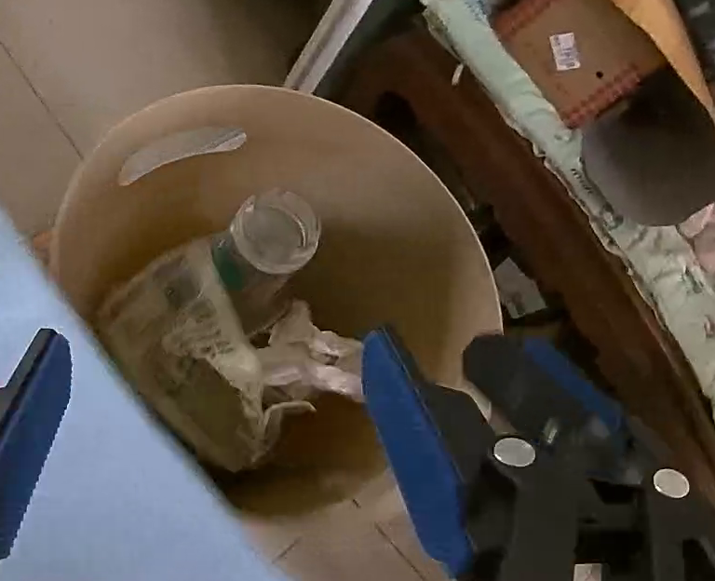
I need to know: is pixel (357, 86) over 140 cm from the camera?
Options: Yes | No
No
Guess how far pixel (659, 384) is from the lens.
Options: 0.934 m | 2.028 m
0.934 m
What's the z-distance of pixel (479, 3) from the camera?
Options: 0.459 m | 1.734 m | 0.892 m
0.892 m
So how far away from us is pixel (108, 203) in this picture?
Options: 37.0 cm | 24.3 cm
24.3 cm
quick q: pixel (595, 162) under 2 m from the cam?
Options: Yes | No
Yes
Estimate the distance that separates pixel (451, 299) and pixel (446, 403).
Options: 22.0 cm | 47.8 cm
22.0 cm
